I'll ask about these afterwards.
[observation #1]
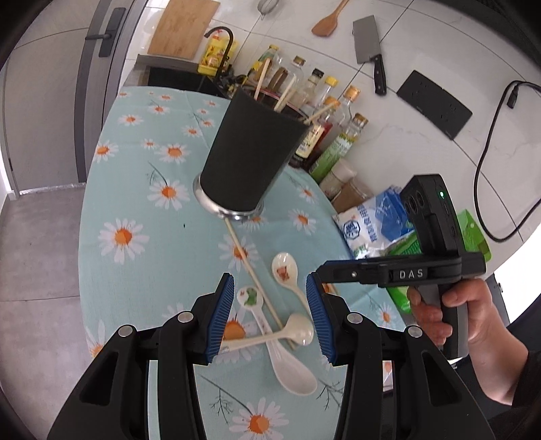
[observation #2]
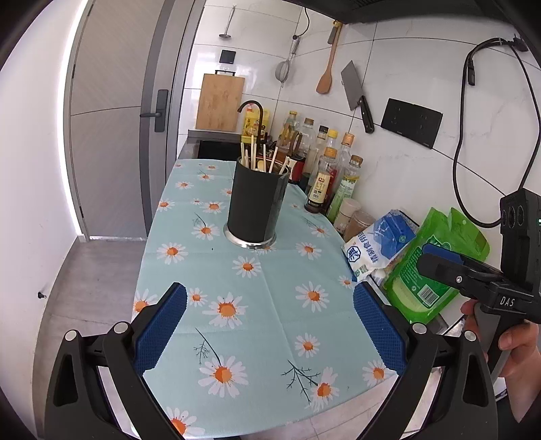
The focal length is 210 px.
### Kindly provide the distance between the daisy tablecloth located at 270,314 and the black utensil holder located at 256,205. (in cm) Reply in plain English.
Going straight from the daisy tablecloth located at 270,314 to the black utensil holder located at 256,205 covers 19.6 cm.

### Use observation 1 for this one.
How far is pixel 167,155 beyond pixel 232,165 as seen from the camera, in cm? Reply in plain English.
Along the optical axis, pixel 167,155 is offset behind pixel 232,165 by 7.1 cm.

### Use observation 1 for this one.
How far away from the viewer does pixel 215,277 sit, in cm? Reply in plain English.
The scene depth at pixel 215,277 is 22.8 cm.

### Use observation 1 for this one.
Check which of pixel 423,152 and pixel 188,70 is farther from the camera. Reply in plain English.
Seen from the camera, of pixel 423,152 and pixel 188,70 the further one is pixel 188,70.

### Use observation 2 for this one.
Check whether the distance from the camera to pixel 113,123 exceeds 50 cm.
yep

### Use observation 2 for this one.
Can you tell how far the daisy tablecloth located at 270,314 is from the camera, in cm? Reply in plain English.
The camera sees the daisy tablecloth located at 270,314 at a depth of 31.0 cm.

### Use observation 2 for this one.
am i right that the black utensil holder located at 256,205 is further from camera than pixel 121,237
nope

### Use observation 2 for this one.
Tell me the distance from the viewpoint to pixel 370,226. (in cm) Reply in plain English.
The camera is separated from pixel 370,226 by 45.7 cm.

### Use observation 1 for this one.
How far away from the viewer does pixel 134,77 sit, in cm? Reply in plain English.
The picture puts pixel 134,77 at a depth of 48.9 cm.

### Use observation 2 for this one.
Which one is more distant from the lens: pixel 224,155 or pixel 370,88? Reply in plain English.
Of pixel 224,155 and pixel 370,88, the more remote from the camera is pixel 224,155.

